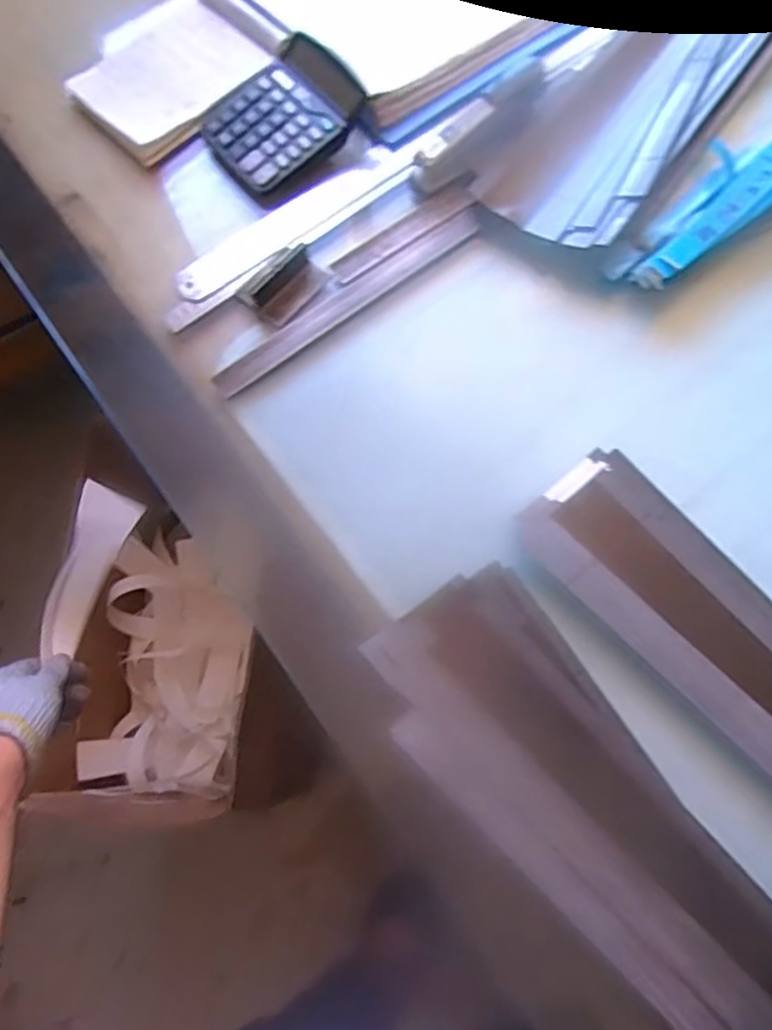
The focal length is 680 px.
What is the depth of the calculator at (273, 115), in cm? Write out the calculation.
Edges: (229, 174), (346, 65)
Actual span ≈ 16.0 cm
Apparent span = √((346 - 229)² + (174 - 65)²) = 160 px
Depth = focal length × actual span / apparent span = 680 × 16.0 / 160 = 68.0 cm
